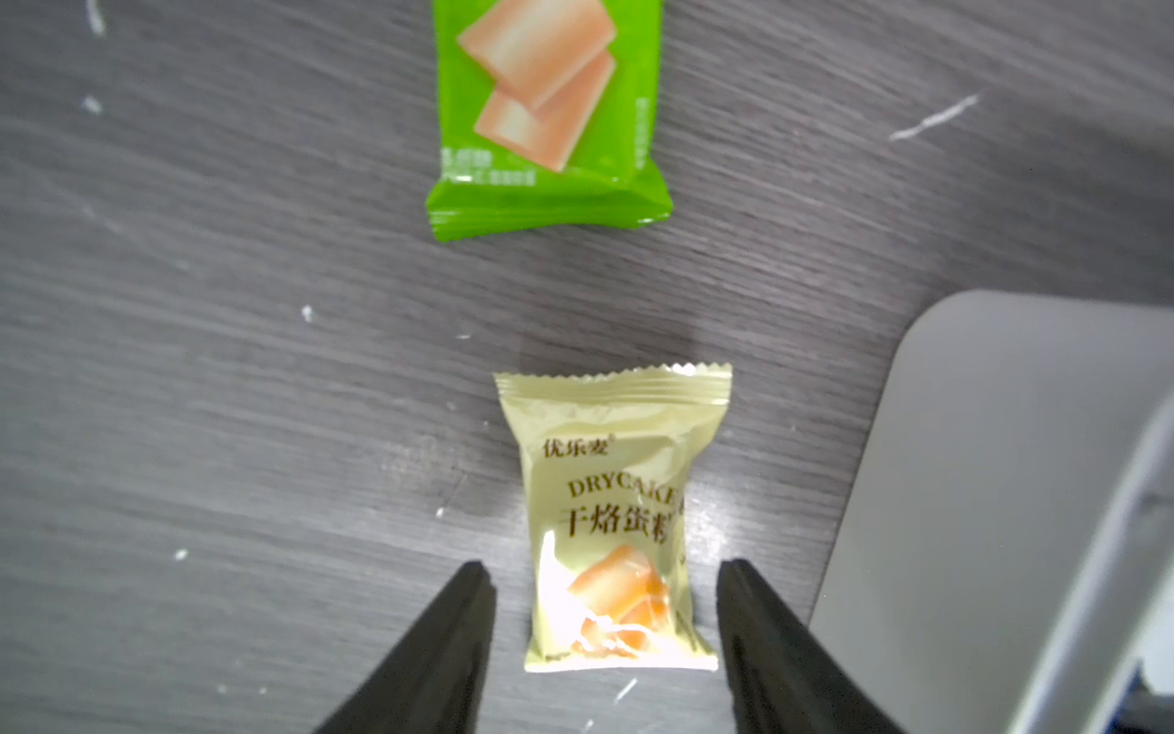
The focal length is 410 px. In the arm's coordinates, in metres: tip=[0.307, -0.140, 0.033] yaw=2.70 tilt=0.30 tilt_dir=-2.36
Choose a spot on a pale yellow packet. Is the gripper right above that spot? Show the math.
Pale yellow packet: pixel (610, 508)
Spot straight below the gripper: (588, 567)
Offset right in the picture ≈ 0.006 m
Offset up in the picture ≈ 0.016 m
Picture right, in the arm's axes = (cos(yaw), sin(yaw)) = (cos(2.70), sin(2.70)) = (-0.904, 0.427)
Picture up, in the arm's axes = (-sin(yaw), cos(yaw)) = (-0.427, -0.904)
Move = offset right * picture right + offset up * picture up = 0.006 * (-0.904, 0.427) + 0.016 * (-0.427, -0.904) = (-0.012, -0.012) m
Goal = tip + move = (0.307, -0.140) + (-0.012, -0.012) = (0.295, -0.152) m
Length of the move = sqrt((-0.012)^2 + (-0.012)^2) = 0.017 m
Lined up (within 0.02 m)? 0.017 < 0.02, so yes
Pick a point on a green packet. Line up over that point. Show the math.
Green packet: pixel (546, 115)
Spot straight below the gripper: (588, 567)
Offset right in the picture ≈ -0.008 m
Offset up in the picture ≈ 0.097 m
Picture right, in the arm's axes = (cos(yaw), sin(yaw)) = (cos(2.70), sin(2.70)) = (-0.904, 0.427)
Picture up, in the arm's axes = (-sin(yaw), cos(yaw)) = (-0.427, -0.904)
Move = offset right * picture right + offset up * picture up = -0.008 * (-0.904, 0.427) + 0.097 * (-0.427, -0.904) = (-0.034, -0.091) m
Goal = tip + move = (0.307, -0.140) + (-0.034, -0.091) = (0.273, -0.231) m
Length of the move = sqrt((-0.034)^2 + (-0.091)^2) = 0.097 m
Lined up before moving (within 0.02 m)? 0.097 >= 0.02, so no
